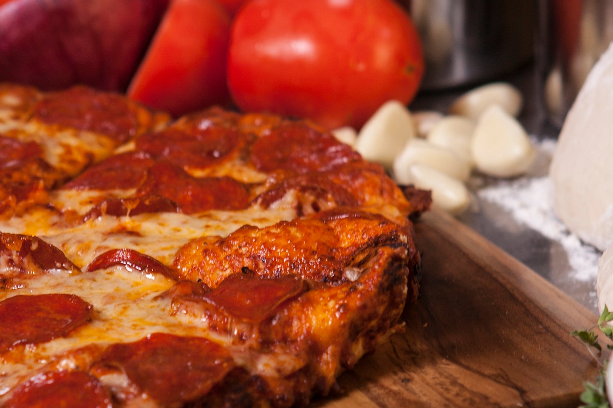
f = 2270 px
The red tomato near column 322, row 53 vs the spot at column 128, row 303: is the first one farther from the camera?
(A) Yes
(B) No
A
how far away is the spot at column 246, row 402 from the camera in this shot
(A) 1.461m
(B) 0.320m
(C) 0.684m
C
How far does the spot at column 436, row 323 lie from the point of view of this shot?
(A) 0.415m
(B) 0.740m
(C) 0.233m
B
